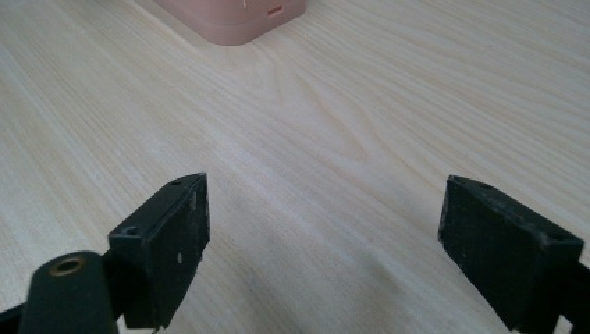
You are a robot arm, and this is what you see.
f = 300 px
Prompt: how much behind the surface at (x=295, y=266) is the pink soap dish near (x=237, y=21)
Measure in centimetres. Answer in a sentence.
Response: In this image, the pink soap dish near (x=237, y=21) is behind the surface at (x=295, y=266) by roughly 6.1 centimeters.

Prompt: What's nearer the camera in this picture, the surface at (x=166, y=237) or the surface at (x=309, y=155)? Answer in a sentence.
Response: Between the surface at (x=309, y=155) and the surface at (x=166, y=237), the nearer to the camera turns out to be the surface at (x=166, y=237).

Prompt: Need depth of the surface at (x=565, y=141) from the camera. Measure in centimetres. Answer in a sentence.
Response: In camera coordinates, the surface at (x=565, y=141) has a depth of 16.5 centimeters.

Prompt: what depth is the surface at (x=567, y=260) at
Measure in centimetres. Answer in a sentence.
Response: The camera is separated from the surface at (x=567, y=260) by 6.2 centimeters.

Prompt: Farther one, the surface at (x=301, y=63) or the surface at (x=228, y=219)? Answer in a sentence.
Response: Out of the surface at (x=301, y=63) and the surface at (x=228, y=219), the one further from the camera is the surface at (x=301, y=63).

Prompt: What distance is there between the surface at (x=309, y=155) and the surface at (x=301, y=63) (centimetres)? Reply in plain English.
Response: Straight-line distance, the surface at (x=309, y=155) to the surface at (x=301, y=63): 6.7 centimeters.

